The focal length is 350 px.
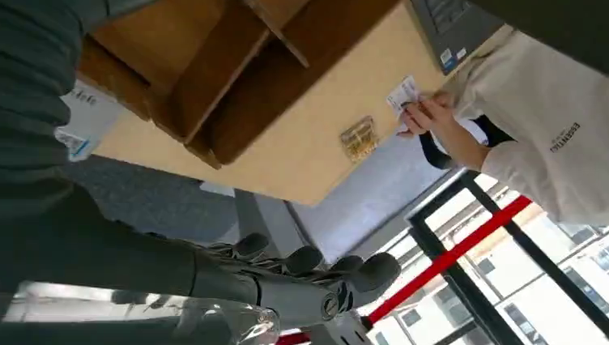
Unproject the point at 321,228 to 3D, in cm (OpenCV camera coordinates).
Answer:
(13.5, 43.5, 271.1)

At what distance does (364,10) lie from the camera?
0.765 feet

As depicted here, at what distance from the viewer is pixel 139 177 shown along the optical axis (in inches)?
54.92

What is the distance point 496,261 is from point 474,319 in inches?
19.83

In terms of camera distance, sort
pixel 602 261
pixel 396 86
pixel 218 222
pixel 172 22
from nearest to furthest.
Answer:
pixel 172 22 → pixel 396 86 → pixel 218 222 → pixel 602 261

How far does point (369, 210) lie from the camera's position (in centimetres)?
293.7

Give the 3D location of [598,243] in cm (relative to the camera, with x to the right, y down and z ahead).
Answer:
(209.7, 50.6, 246.8)

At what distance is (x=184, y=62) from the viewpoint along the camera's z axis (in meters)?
0.263

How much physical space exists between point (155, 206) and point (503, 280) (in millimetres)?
2652

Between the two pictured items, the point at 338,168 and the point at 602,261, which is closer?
the point at 338,168

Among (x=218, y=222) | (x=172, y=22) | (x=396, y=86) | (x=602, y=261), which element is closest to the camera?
(x=172, y=22)

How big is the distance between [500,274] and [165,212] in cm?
259.8

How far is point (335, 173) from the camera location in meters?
0.651

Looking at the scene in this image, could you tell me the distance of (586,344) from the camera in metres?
2.323

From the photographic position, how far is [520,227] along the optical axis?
2.819 metres

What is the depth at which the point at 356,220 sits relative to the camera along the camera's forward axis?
2959 millimetres

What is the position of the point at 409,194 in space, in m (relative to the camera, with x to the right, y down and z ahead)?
(0.944, 0.201, 3.152)

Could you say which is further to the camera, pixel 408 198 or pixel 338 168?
pixel 408 198

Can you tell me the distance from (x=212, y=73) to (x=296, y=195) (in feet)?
1.351

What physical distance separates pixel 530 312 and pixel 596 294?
0.429 meters

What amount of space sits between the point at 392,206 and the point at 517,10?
9.790ft

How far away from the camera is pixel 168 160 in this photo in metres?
0.412

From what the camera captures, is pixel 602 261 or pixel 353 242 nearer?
pixel 602 261
